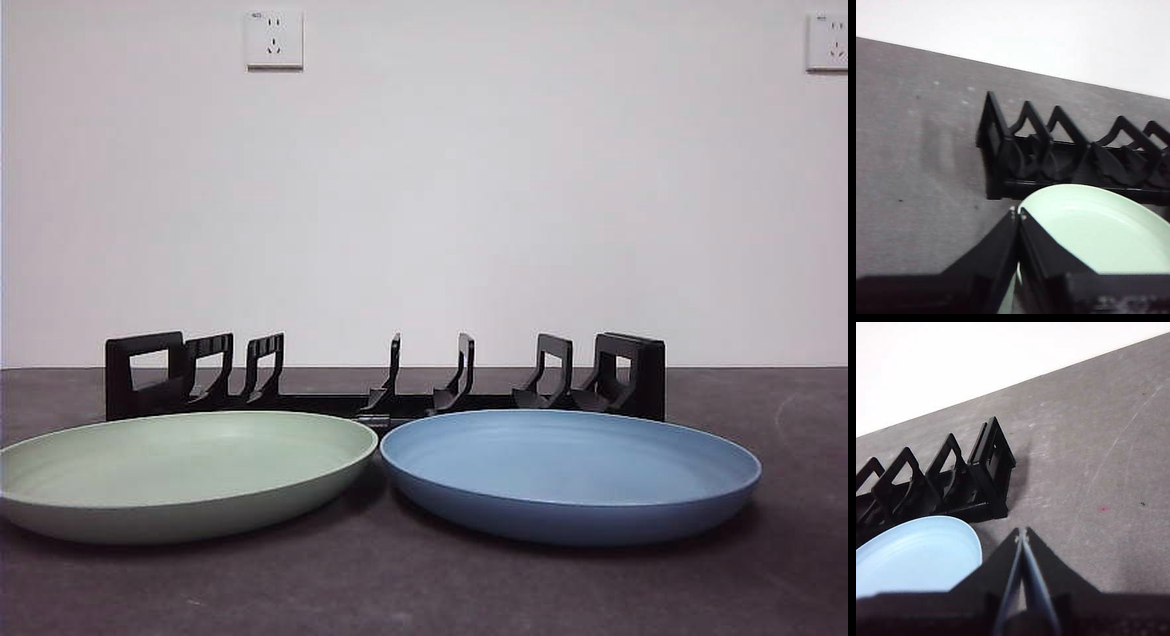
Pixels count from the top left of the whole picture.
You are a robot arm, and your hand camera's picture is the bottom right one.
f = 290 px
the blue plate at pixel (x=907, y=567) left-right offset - 125 millimetres to the left
